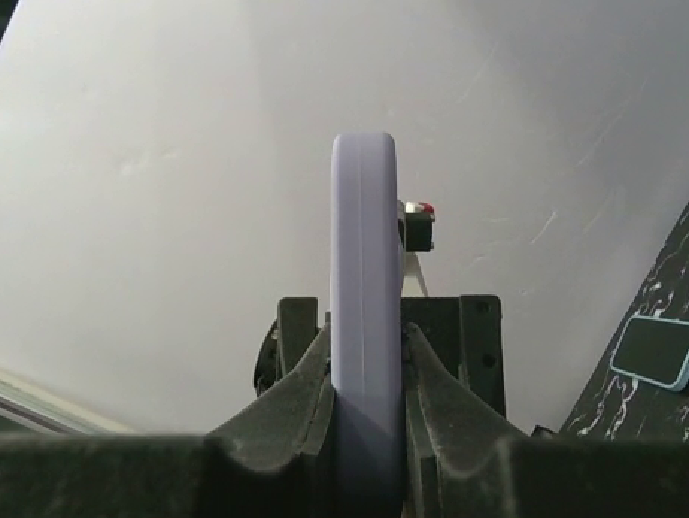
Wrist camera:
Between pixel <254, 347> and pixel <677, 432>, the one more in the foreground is pixel <677, 432>.
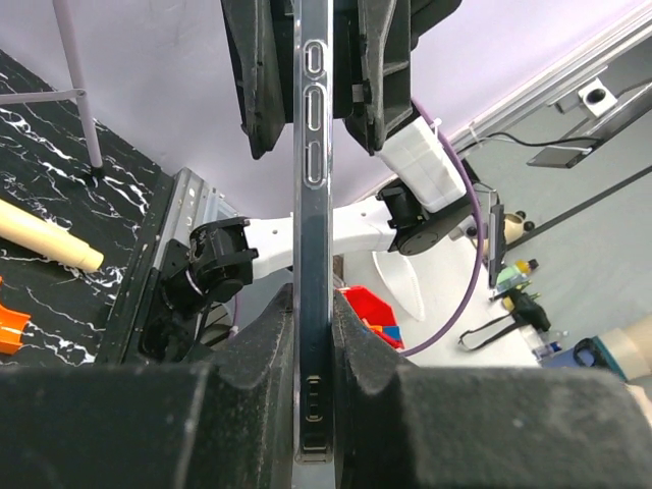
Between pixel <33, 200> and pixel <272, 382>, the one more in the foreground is pixel <272, 382>.
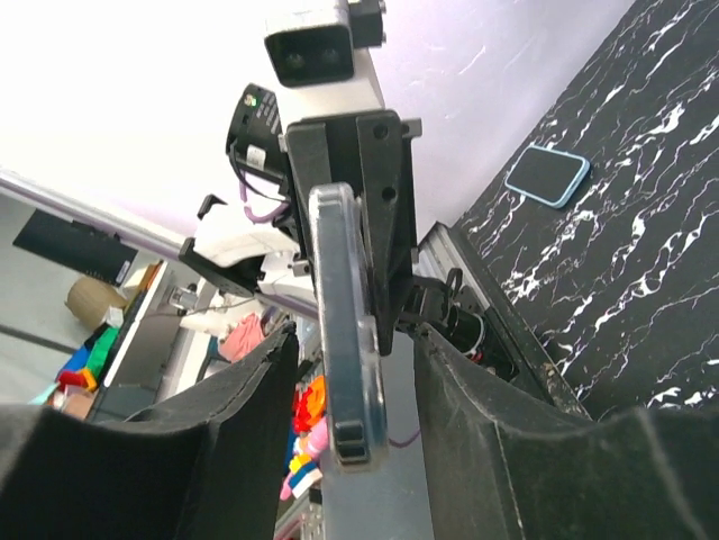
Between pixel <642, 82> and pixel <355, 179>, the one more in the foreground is pixel <355, 179>.
